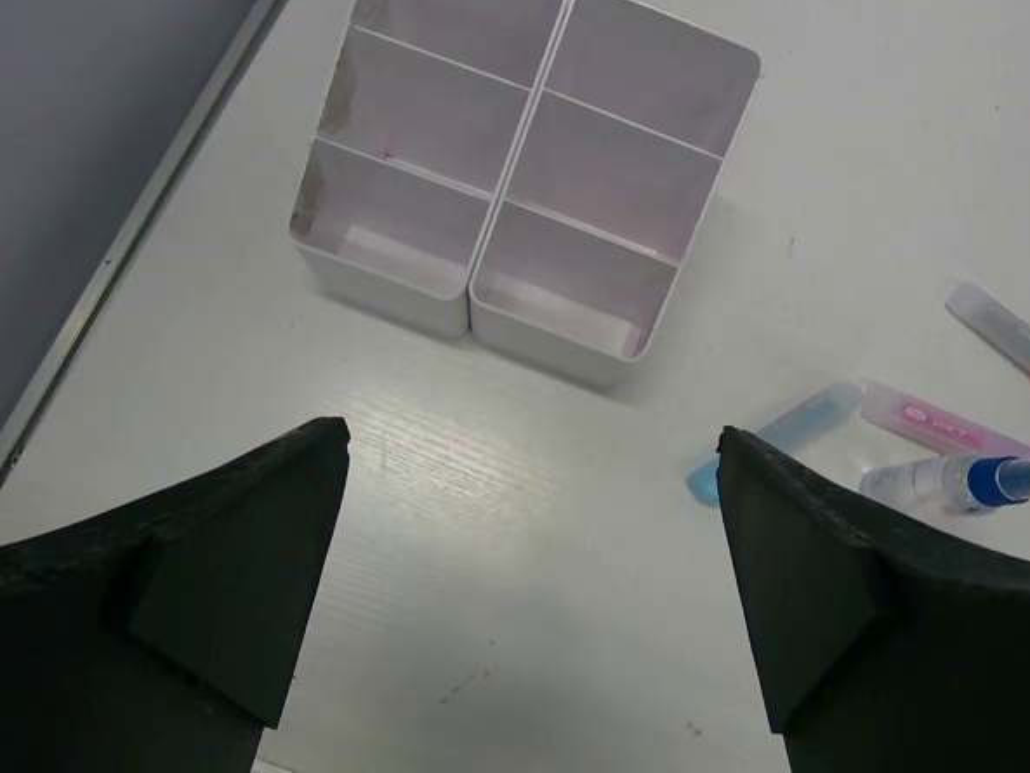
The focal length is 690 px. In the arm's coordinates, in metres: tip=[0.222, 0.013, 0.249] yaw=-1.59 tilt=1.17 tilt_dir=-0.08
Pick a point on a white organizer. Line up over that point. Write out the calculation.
White organizer: at (596, 278)
Going straight down, the gripper lands at: (486, 513)
Gap right in the picture ≈ 0.054 m
Gap up in the picture ≈ 0.122 m
Picture right, in the arm's axes = (cos(yaw), sin(yaw)) = (cos(-1.59), sin(-1.59)) = (-0.019, -1.000)
Picture up, in the arm's axes = (-sin(yaw), cos(yaw)) = (1.000, -0.019)
Move = gap right · picture right + gap up · picture up = 0.054 · (-0.019, -1.000) + 0.122 · (1.000, -0.019) = (0.121, -0.056) m
Target = tip + move = (0.222, 0.013) + (0.121, -0.056) = (0.343, -0.043) m
Length of the move = √(0.121² + (-0.056)²) = 0.133 m
Already lined up (within 0.02 m)? 0.133 ≥ 0.02, so no
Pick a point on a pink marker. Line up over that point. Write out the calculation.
Pink marker: at (890, 409)
Going straight down, the gripper lands at: (486, 513)
Gap right in the picture ≈ 0.243 m
Gap up in the picture ≈ 0.065 m
Picture right, in the arm's axes = (cos(yaw), sin(yaw)) = (cos(-1.59), sin(-1.59)) = (-0.019, -1.000)
Picture up, in the arm's axes = (-sin(yaw), cos(yaw)) = (1.000, -0.019)
Move = gap right · picture right + gap up · picture up = 0.243 · (-0.019, -1.000) + 0.065 · (1.000, -0.019) = (0.060, -0.244) m
Target = tip + move = (0.222, 0.013) + (0.060, -0.244) = (0.282, -0.231) m
Length of the move = √(0.060² + (-0.244)²) = 0.251 m
Already lined up (within 0.02 m)? 0.251 ≥ 0.02, so no
